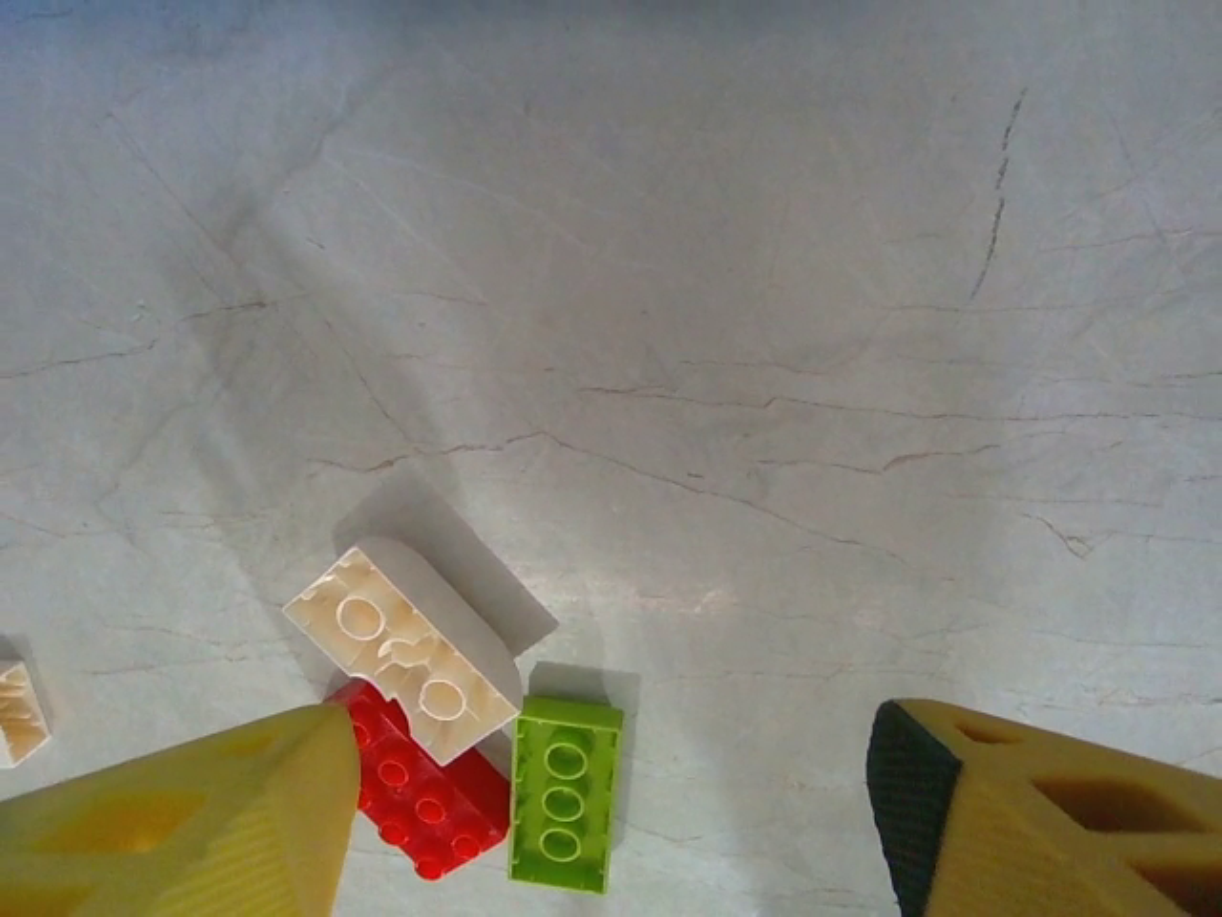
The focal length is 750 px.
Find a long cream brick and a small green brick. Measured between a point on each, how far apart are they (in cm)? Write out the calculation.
Long cream brick: at (405, 650), depth ≈ 20.6 cm
Small green brick: at (564, 788), depth ≈ 22.4 cm
Difference in the image plane ≈ 6.3 cm
Depth difference = 22.4 - 20.6 = 1.8 cm
Distance = sqrt(difference in the image plane^2 + depth difference^2) = sqrt(6.3^2 + 1.8^2) = 6.6 cm
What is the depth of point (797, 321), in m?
0.186
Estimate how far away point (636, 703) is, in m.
0.226
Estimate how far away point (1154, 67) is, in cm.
16.1
